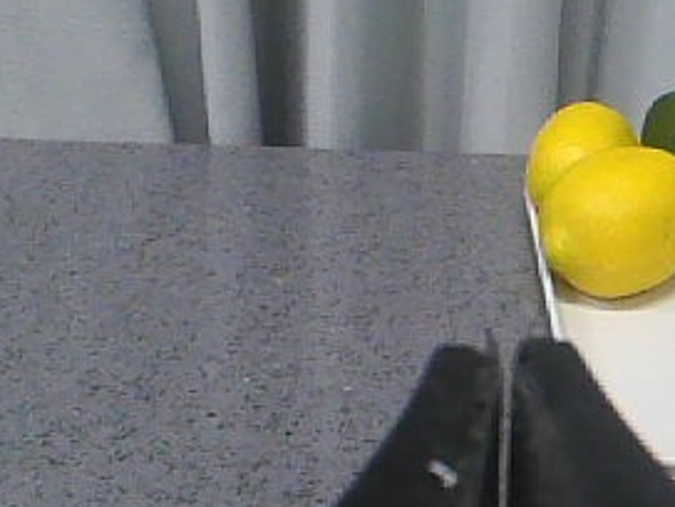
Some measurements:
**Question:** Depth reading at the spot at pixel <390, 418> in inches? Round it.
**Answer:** 18

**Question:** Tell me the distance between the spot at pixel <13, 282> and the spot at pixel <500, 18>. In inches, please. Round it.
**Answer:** 12

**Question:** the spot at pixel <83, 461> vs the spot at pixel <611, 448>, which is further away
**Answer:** spot at pixel <83, 461>

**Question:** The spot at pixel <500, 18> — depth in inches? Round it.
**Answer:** 27

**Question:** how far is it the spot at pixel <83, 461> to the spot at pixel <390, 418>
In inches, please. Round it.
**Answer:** 4

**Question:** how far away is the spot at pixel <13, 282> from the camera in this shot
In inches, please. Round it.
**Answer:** 23

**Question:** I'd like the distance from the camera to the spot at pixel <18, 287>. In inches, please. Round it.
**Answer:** 23

